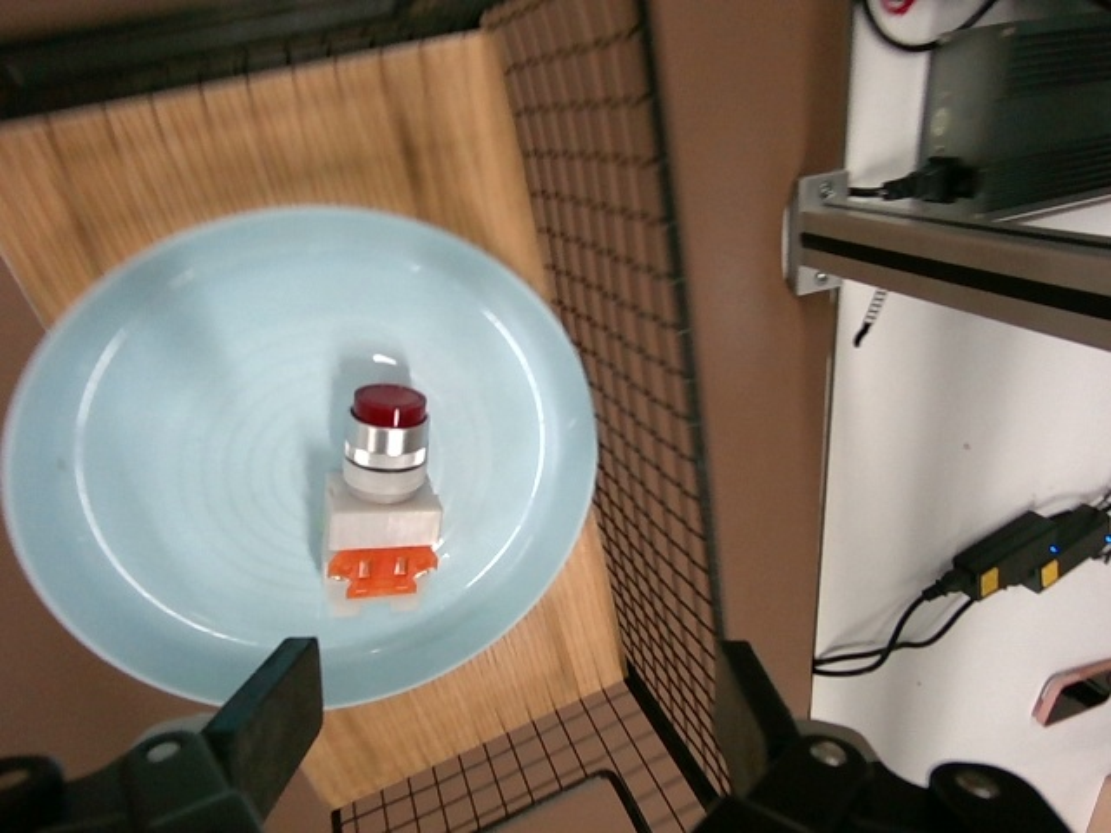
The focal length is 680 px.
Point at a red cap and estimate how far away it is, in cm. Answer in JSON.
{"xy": [384, 406], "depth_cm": 21.6}
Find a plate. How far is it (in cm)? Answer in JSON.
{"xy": [179, 412], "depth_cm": 21.3}
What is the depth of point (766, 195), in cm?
43.8
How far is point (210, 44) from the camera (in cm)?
18.8
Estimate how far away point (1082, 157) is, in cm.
46.0
